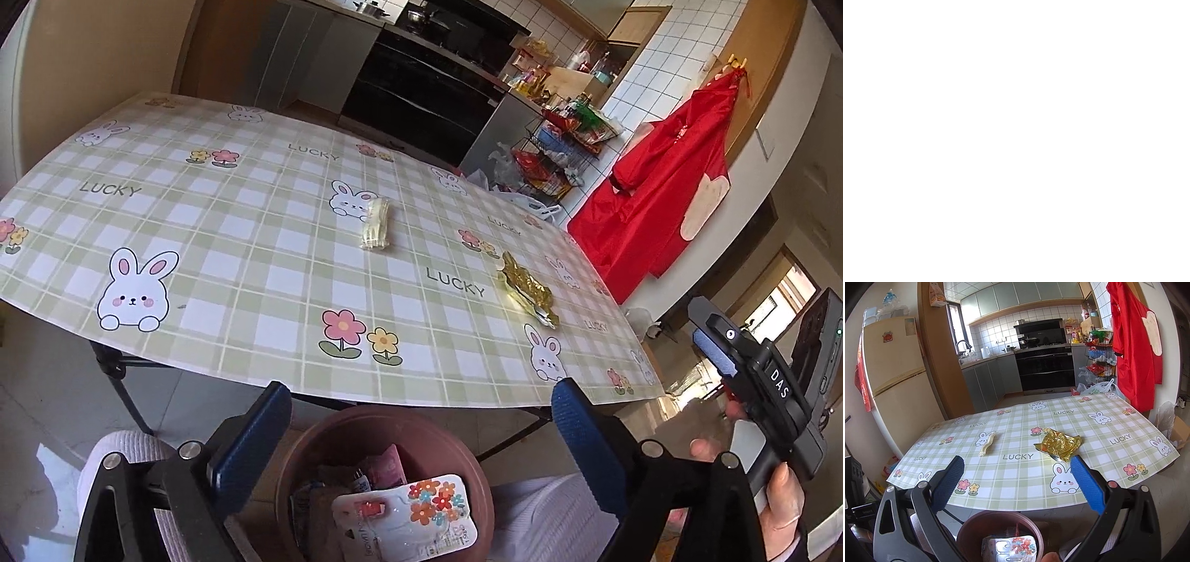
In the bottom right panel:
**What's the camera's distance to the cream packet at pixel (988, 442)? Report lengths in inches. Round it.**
Looks like 19 inches.

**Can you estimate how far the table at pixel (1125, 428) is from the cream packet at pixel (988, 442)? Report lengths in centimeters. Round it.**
Just about 52 centimeters.

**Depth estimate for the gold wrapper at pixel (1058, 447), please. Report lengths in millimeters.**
367 millimeters.

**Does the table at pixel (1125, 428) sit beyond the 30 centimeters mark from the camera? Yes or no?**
Yes

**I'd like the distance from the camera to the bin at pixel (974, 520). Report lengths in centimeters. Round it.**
32 centimeters from the camera.

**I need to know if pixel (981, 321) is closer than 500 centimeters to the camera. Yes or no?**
Yes

